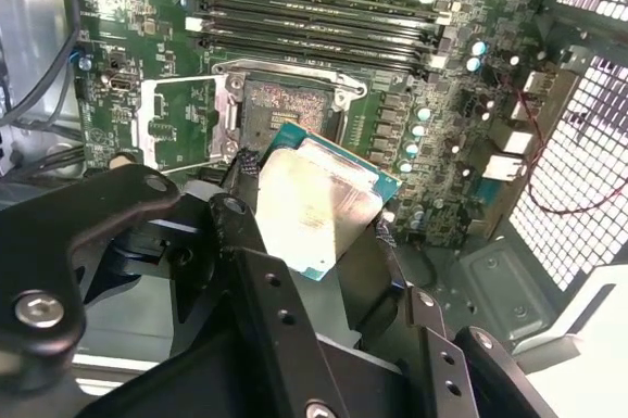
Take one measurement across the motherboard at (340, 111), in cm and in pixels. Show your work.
Physical size ≈ 30.0 cm
Edge pixels: (80, 111), (526, 111)
Size in pixels = 526 - 80 = 446 px
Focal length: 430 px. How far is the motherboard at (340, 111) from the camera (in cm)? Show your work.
Distance = focal length · physical size / size in pixels = 430 · 30.0 / 446 = 28.9 cm
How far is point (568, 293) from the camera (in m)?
0.24
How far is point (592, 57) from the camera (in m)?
0.24
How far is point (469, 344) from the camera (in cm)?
10.8
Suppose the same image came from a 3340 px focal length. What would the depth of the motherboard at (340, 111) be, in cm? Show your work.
Distance = focal length · physical size / size in pixels = 3340 · 30.0 / 446 = 224.7 cm
